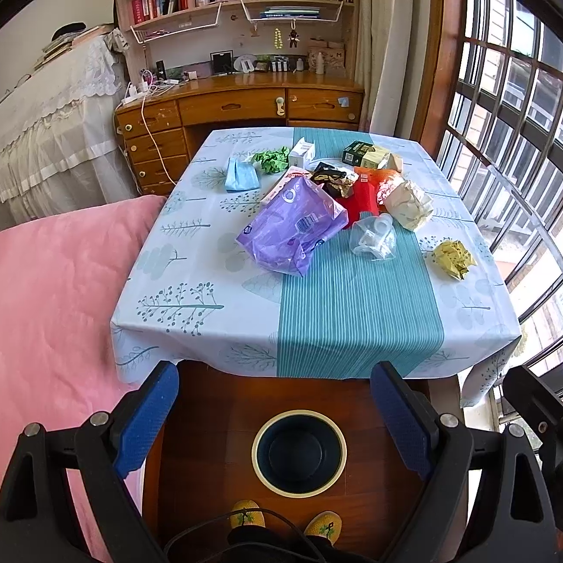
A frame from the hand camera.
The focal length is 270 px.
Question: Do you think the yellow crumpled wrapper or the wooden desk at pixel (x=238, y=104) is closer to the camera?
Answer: yellow crumpled wrapper

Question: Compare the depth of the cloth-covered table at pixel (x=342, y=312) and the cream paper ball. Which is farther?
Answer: cream paper ball

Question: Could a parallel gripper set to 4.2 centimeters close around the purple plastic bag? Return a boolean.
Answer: false

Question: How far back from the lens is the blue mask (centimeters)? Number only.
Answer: 49.0

